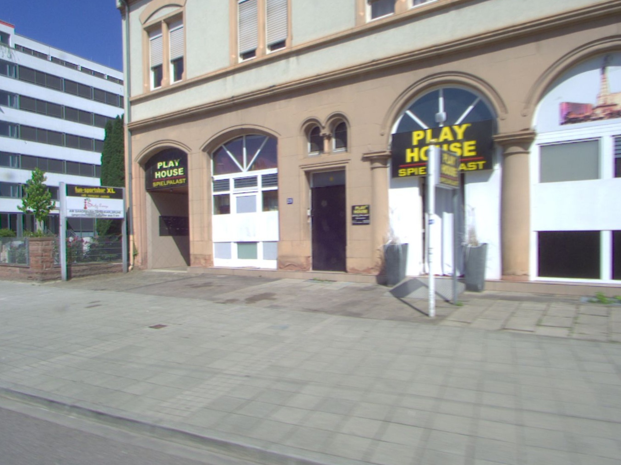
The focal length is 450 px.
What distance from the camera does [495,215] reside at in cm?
916

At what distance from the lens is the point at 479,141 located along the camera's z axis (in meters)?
9.14

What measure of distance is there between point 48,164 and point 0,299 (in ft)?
156

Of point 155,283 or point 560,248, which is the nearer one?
point 560,248

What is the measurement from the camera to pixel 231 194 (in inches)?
524

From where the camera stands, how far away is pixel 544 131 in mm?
8804

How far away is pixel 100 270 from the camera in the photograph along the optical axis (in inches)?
594

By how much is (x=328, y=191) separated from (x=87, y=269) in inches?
353

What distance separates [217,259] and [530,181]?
28.5 feet

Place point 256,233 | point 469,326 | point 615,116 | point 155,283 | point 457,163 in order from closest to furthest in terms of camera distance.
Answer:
point 469,326 < point 615,116 < point 457,163 < point 155,283 < point 256,233

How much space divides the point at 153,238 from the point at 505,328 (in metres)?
13.2

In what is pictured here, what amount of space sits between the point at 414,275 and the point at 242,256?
516 centimetres

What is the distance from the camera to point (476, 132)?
9258mm

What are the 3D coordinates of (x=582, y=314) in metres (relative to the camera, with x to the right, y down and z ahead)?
(4.09, 1.19, 6.98)

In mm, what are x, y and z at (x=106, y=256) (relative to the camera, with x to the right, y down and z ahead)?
(-7373, 845, 15902)

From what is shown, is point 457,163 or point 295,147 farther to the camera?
point 295,147

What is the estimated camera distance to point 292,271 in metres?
11.7

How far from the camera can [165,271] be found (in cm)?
1424

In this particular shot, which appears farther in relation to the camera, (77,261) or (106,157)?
(106,157)

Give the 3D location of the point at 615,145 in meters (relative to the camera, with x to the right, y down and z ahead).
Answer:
(5.36, -1.48, 8.25)

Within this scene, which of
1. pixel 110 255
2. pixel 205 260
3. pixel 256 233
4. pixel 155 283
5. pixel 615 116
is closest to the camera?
pixel 615 116

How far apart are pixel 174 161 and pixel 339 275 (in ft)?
23.8

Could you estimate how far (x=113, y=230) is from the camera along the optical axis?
15.2 metres
